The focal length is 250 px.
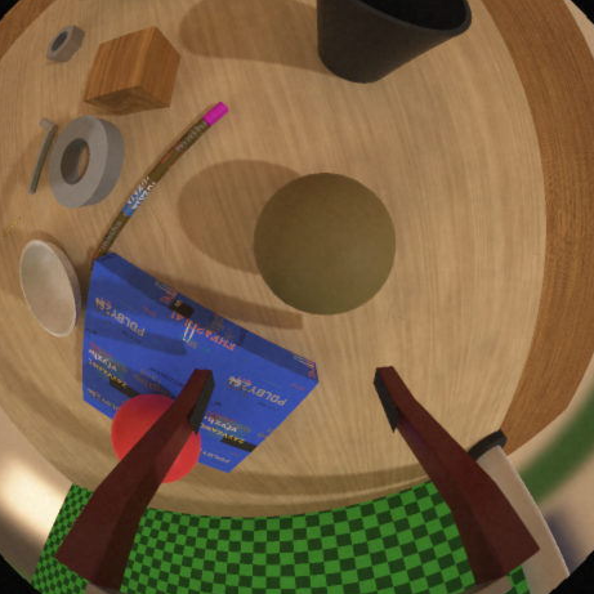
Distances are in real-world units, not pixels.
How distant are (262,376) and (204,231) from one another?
0.327ft

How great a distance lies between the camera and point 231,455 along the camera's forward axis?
194mm

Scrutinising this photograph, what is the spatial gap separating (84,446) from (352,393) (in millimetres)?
436

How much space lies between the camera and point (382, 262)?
9.0cm

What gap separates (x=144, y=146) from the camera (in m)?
0.116

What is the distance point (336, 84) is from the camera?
0.108m

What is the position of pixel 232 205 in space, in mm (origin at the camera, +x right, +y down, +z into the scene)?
(-38, -54, 136)

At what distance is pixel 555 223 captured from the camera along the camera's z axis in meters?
1.056

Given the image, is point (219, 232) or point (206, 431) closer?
point (219, 232)

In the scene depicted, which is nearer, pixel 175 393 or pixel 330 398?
pixel 175 393

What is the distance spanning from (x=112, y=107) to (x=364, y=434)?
0.343m

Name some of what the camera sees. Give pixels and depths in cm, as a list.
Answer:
- block [135, 76]: 6.8 cm
- box [175, 340]: 14.2 cm
- ball [325, 244]: 8.2 cm
- pen [157, 175]: 11.8 cm
- bowl [50, 287]: 14.2 cm
- cup [371, 38]: 5.5 cm

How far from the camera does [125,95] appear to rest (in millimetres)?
78

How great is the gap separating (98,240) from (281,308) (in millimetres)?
145

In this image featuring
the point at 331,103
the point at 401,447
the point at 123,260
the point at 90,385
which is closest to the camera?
the point at 331,103

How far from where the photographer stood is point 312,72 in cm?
10.5

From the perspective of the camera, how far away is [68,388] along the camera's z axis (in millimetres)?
194

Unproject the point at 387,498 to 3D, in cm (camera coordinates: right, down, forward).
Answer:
(15.5, 34.8, 30.9)
